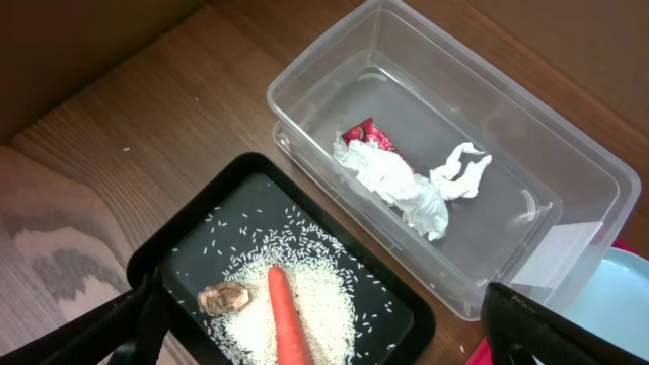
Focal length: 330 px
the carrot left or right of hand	Left.
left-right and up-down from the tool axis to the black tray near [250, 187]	88 millimetres left; 104 millimetres down.
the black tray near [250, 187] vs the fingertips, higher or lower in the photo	Higher.
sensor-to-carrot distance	336 millimetres.
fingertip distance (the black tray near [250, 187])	310 millimetres.
